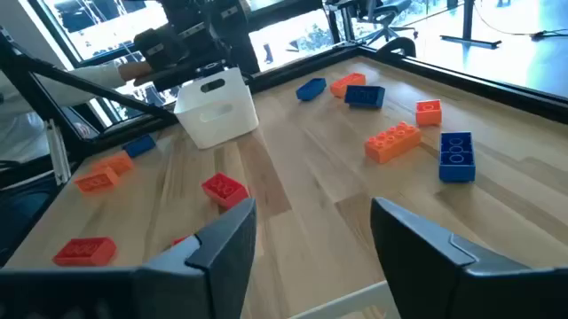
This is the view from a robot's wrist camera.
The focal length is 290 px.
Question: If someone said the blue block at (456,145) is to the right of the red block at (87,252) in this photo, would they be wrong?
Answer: No

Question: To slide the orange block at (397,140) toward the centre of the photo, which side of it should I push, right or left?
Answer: Right

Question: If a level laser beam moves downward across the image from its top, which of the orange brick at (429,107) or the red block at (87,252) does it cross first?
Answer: The orange brick

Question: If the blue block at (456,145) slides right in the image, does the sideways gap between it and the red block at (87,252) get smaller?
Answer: No

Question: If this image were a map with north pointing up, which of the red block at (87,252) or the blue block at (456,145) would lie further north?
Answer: The blue block

